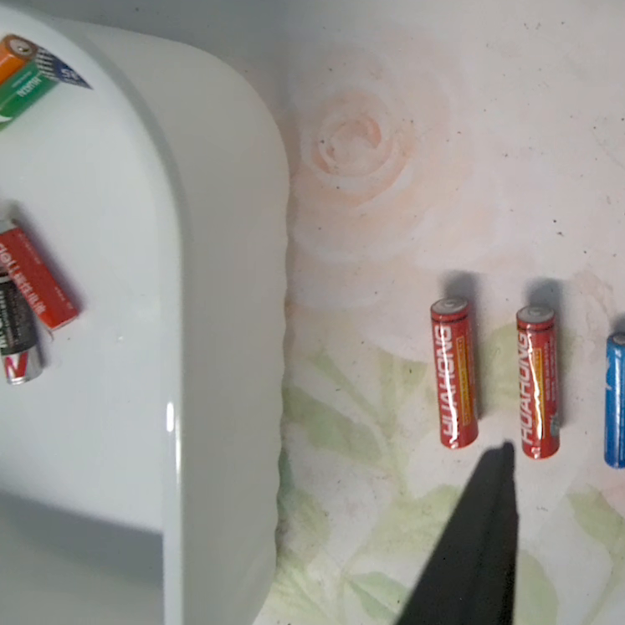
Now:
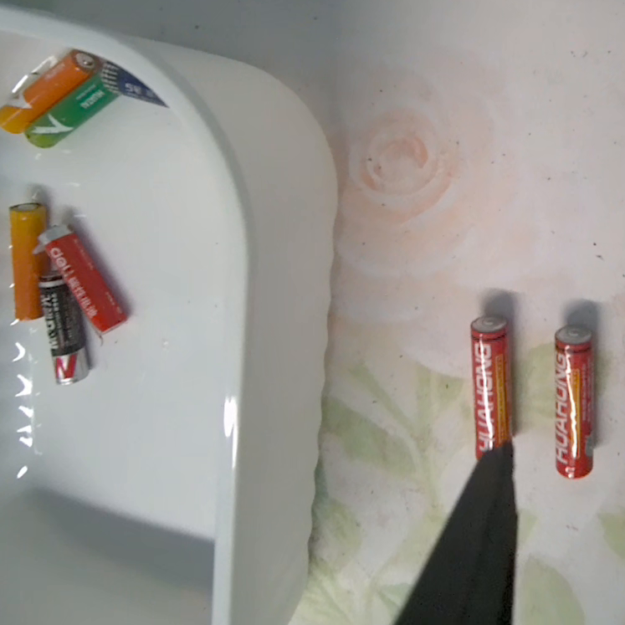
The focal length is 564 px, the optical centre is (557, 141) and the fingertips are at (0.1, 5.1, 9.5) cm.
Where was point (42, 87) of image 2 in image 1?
out of view
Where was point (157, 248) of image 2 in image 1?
[106, 241]
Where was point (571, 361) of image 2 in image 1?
[532, 340]
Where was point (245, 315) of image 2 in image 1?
[180, 302]
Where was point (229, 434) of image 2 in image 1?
[171, 430]
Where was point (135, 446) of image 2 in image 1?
[92, 444]
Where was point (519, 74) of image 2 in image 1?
[471, 49]
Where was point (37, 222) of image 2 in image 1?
out of view
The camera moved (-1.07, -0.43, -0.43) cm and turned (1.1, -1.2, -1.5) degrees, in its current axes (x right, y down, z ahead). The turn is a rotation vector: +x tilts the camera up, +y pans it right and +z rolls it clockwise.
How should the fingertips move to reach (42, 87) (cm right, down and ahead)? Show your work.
Same point in image 1: out of view, so can't triangulate
Depth: about 20.6 cm
Right of the camera: about -18.9 cm
Down from the camera: about -1.8 cm
From the fingertips = (right, down, depth) - fingertips = (-18.9, -1.8, 20.6) - (0.1, 5.1, 9.5) = (-19.0, -6.9, 11.1) cm
Between the fingers? no
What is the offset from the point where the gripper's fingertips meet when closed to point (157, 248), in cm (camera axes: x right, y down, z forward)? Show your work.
Same point in image 1: (106, 241)
Lens distortion: small
Corrected for the turn = (106, 241) rotated by (-1.1, 1.2, 1.5) degrees = (121, 239)
Parallax in x = 121 - 157 = -36 px
Pixels from centre = 121 - 557 = -436 px
Depth = (focal length * move right - pixels from centre * move ahead) / parallax = (564 * (-1.07) - (-436) * (-0.43)) / (-36) = (-603.48 - 187.48) / (-36) = -790.96 / (-36) = 22.0 cm
Right of the camera: about -15.7 cm
Down from the camera: about 3.9 cm
From the fingertips = (right, down, depth) - fingertips = (-15.7, 3.9, 22.0) - (0.1, 5.1, 9.5) = (-15.8, -1.2, 12.5) cm
Between the fingers? no
